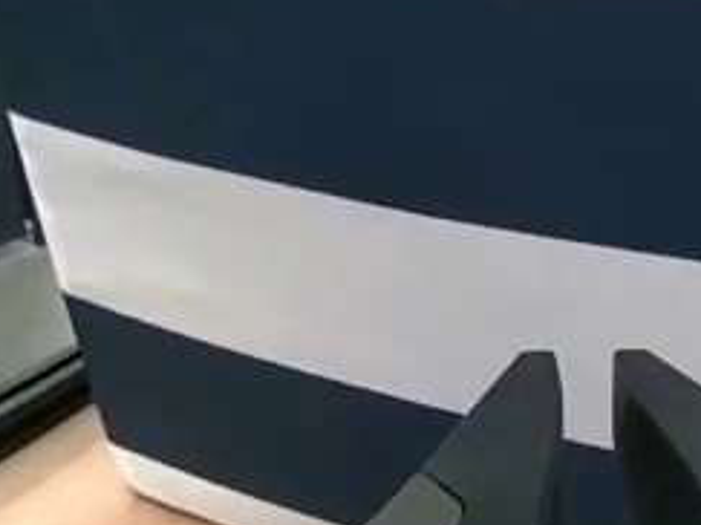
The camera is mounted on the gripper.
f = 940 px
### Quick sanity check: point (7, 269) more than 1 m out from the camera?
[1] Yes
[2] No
[1] Yes

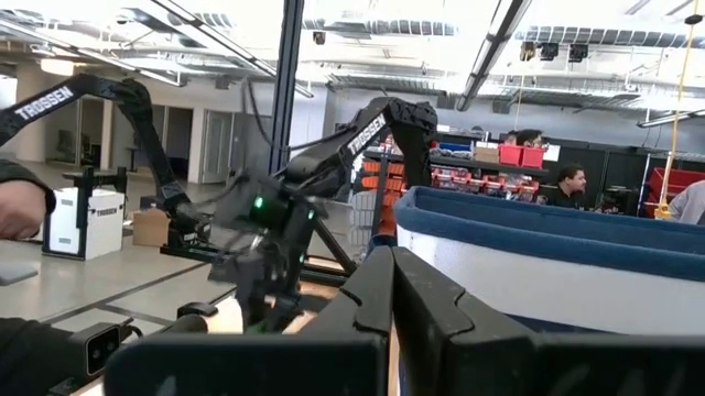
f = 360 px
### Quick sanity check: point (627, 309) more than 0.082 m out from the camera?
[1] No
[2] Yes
[2] Yes

